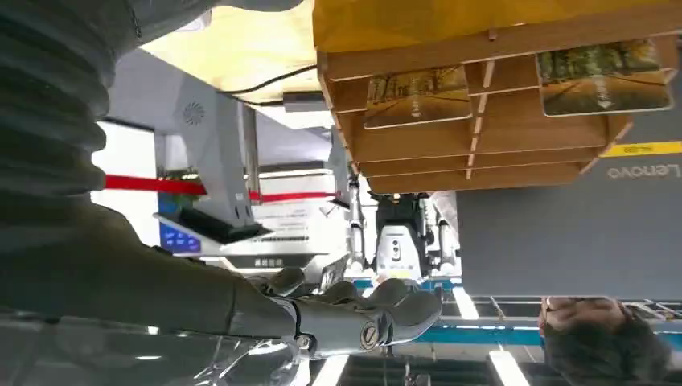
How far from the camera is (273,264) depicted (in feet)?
27.365

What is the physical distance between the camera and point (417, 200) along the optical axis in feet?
7.344

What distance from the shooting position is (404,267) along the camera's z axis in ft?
7.185
